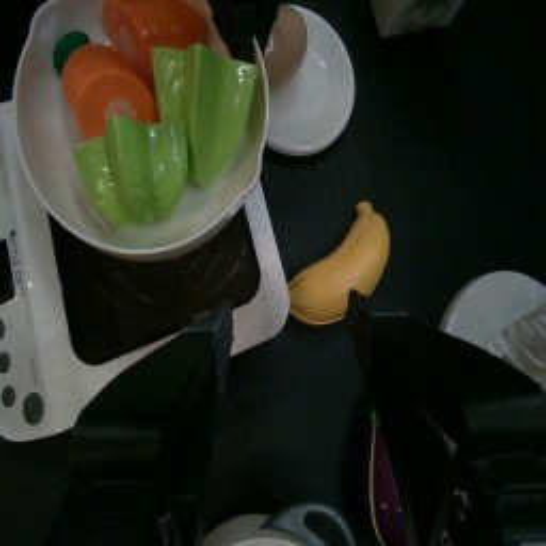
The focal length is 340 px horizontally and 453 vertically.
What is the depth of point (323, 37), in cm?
27.6
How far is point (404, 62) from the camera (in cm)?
29.8
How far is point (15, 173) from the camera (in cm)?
20.7
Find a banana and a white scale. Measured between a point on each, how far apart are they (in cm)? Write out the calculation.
Banana: at (318, 295), depth ≈ 22.7 cm
White scale: at (43, 387), depth ≈ 18.9 cm
Gap across the image ≈ 16.6 cm
Depth gap = 22.7 - 18.9 = 3.8 cm
Total distance = √(gap across the image² + depth gap²) = √(16.6² + 3.8²) = 17.0 cm
